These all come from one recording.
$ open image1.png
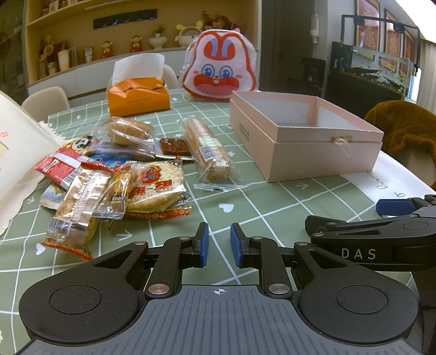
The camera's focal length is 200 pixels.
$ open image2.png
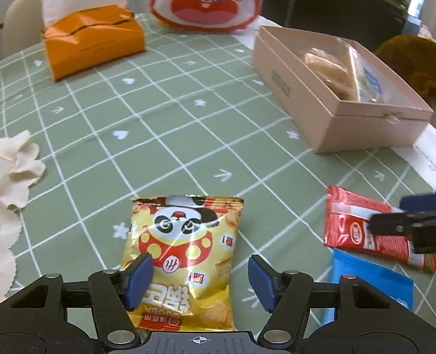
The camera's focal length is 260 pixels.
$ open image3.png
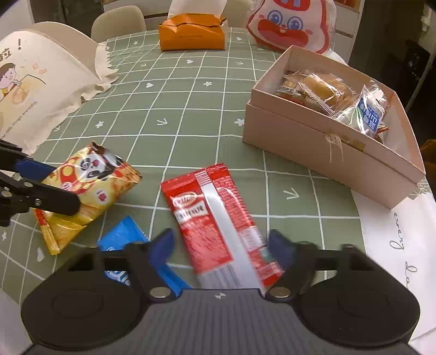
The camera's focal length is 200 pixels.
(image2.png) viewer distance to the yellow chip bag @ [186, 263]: 0.15 m
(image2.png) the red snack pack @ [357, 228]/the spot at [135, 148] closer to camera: the red snack pack @ [357, 228]
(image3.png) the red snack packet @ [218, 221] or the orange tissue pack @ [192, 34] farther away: the orange tissue pack
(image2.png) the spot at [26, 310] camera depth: 0.06 m
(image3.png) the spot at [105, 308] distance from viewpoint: 0.04 m
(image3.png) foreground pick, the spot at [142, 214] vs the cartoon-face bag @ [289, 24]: the spot at [142, 214]
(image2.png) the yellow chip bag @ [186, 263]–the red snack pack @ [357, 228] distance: 0.15 m
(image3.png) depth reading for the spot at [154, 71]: 0.33 m
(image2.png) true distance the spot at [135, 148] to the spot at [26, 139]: 0.12 m
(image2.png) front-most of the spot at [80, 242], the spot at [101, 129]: the spot at [80, 242]
